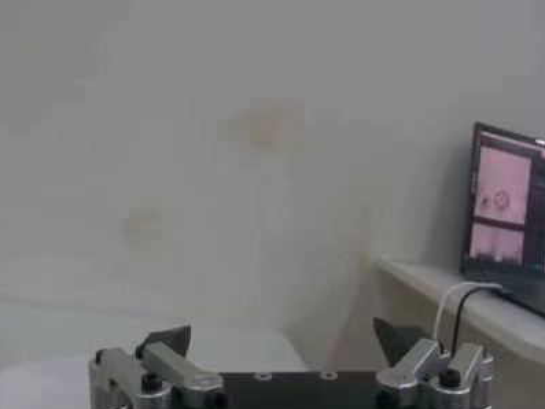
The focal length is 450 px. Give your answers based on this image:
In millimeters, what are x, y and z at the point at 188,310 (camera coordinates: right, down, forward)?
(-136, 173, 725)

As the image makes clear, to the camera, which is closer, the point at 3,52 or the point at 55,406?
the point at 55,406

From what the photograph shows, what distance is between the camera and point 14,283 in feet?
2.133

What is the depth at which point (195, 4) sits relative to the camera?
0.652 m

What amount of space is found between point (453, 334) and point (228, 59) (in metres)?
0.486

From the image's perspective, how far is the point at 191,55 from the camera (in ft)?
2.172

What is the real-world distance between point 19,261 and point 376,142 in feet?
1.913

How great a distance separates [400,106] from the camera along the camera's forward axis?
757mm

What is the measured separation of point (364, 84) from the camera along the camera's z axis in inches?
28.92

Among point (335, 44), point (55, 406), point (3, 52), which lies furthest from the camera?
point (335, 44)

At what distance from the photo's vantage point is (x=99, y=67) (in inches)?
24.98

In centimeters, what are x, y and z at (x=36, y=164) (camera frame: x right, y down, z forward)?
(-33.4, -5.7, 63.5)

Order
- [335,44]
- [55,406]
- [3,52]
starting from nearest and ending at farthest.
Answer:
[55,406] → [3,52] → [335,44]

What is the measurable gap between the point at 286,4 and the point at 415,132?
294 millimetres

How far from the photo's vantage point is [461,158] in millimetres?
805

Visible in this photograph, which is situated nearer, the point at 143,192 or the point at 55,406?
the point at 55,406

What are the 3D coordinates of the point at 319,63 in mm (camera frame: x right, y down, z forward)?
(72, -216, 711)

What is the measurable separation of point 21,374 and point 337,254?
0.501 metres

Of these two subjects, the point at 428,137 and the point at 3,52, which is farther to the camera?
the point at 428,137

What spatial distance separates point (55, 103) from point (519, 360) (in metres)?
0.942

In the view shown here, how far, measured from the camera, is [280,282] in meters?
0.757

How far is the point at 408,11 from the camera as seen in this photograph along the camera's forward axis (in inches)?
28.88

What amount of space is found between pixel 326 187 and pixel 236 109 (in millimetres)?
192
